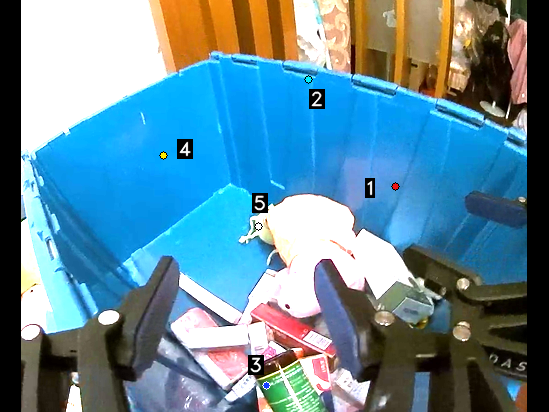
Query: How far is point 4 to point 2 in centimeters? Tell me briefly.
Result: It comes to 29.8 cm.
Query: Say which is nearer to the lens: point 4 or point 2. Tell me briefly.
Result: Closer: point 2
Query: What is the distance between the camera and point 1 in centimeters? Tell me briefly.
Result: It's 37.2 cm away.
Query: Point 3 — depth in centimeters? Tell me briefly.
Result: 24.1 cm, roughly.
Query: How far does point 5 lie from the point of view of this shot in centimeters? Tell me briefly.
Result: Somewhere near 50.4 cm.
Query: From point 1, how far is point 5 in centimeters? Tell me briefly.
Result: Estimated: 24.7 cm.
